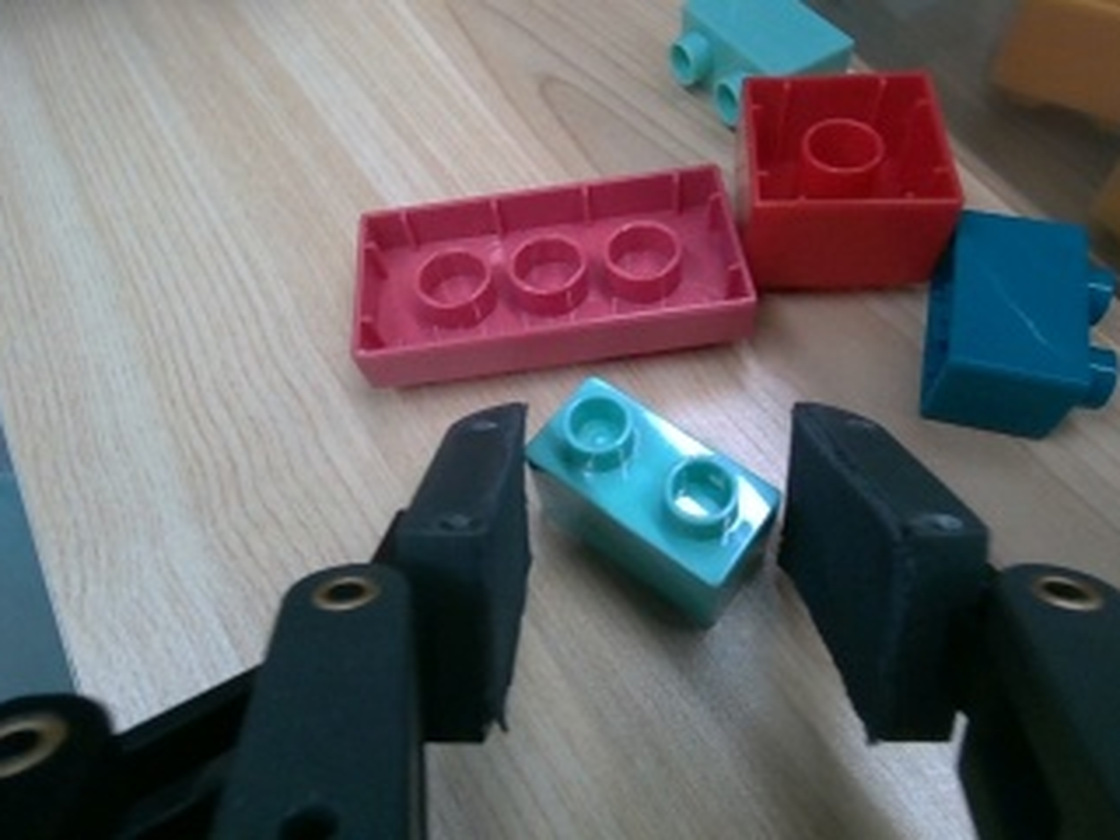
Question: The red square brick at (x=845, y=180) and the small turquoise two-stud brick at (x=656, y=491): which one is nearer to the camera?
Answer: small turquoise two-stud brick

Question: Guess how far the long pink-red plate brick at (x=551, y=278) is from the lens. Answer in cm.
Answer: 13.1

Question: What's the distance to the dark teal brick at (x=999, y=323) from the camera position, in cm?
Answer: 11.0

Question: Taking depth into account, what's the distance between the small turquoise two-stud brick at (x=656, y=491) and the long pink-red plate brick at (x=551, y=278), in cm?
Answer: 6.0

